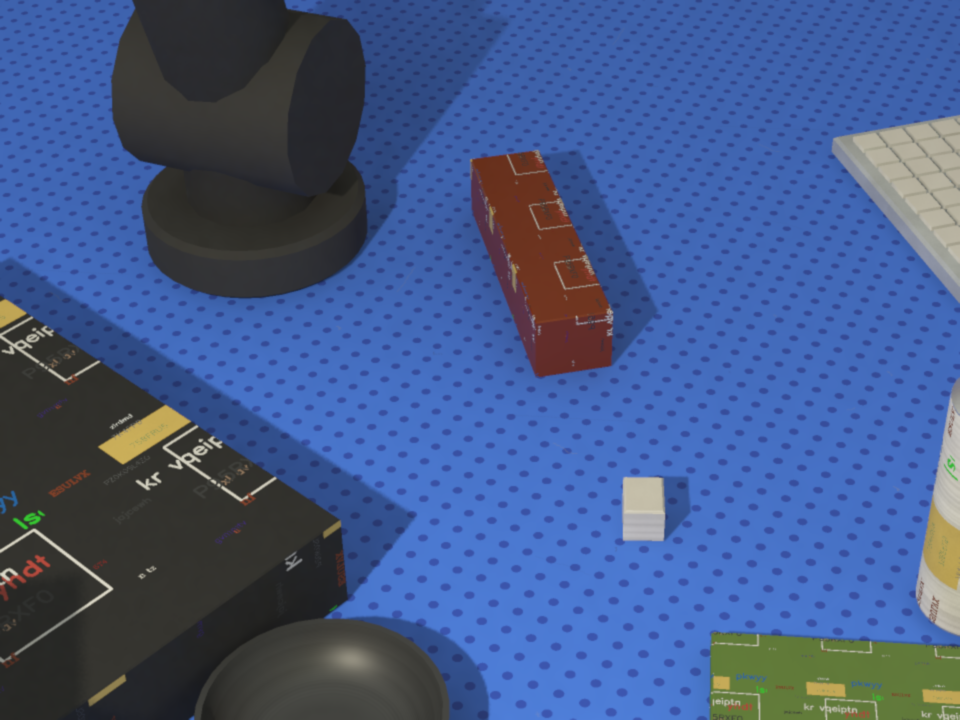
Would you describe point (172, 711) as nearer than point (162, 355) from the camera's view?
Yes

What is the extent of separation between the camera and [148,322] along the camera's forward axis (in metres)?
1.093

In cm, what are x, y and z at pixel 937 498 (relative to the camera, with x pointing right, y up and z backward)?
(21.2, -6.4, -84.9)

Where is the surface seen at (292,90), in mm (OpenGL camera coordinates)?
(-105, 151, -1028)

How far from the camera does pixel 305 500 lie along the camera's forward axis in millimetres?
885

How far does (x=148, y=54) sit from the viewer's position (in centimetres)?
105.7

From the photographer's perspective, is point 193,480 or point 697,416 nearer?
point 193,480

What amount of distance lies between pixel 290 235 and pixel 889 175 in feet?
1.263

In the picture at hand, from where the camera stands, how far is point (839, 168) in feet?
3.968

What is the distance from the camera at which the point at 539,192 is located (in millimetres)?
1121

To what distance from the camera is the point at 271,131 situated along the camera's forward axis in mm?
1038

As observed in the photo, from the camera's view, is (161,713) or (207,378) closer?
(161,713)

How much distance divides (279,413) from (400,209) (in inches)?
8.35

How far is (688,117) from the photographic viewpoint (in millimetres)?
1264

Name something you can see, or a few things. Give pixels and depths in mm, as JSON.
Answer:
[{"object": "box", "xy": [541, 265], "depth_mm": 1061}]

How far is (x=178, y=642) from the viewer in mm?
820

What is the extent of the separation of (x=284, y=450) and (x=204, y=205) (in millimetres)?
190
